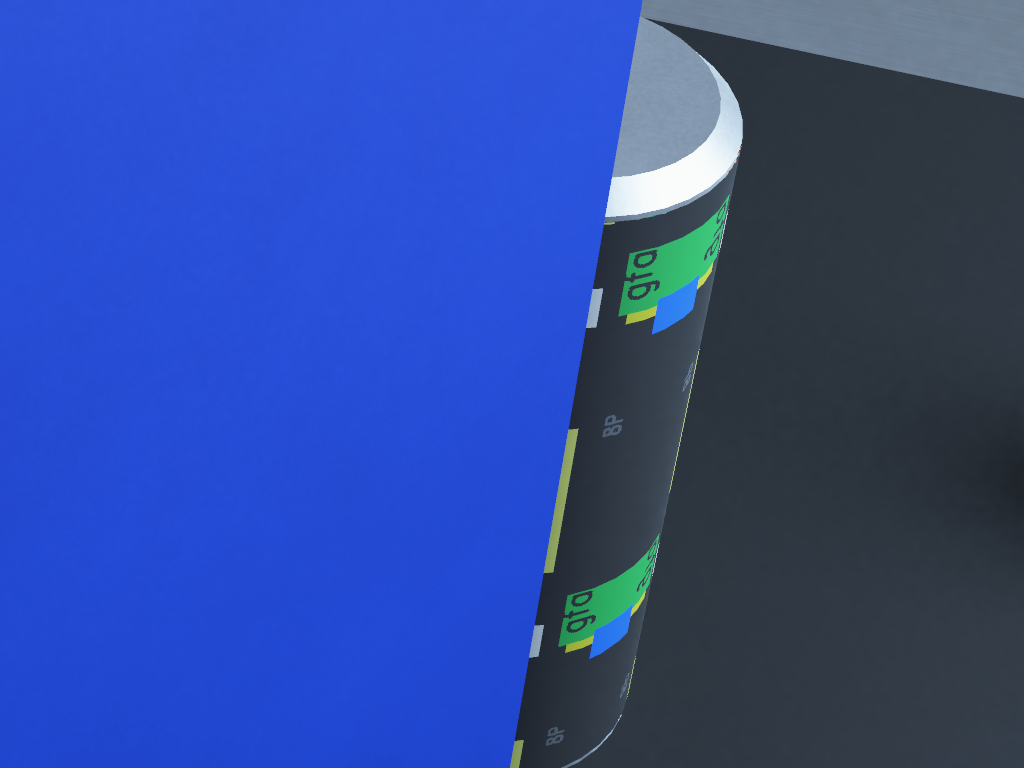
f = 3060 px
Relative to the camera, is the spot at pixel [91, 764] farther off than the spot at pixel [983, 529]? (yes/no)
No.
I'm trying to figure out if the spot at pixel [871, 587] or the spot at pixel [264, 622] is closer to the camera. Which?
Closer: the spot at pixel [264, 622]
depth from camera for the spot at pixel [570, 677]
About 51.4cm.
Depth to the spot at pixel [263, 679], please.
That's 39.2cm.
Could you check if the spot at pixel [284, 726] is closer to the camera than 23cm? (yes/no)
No.
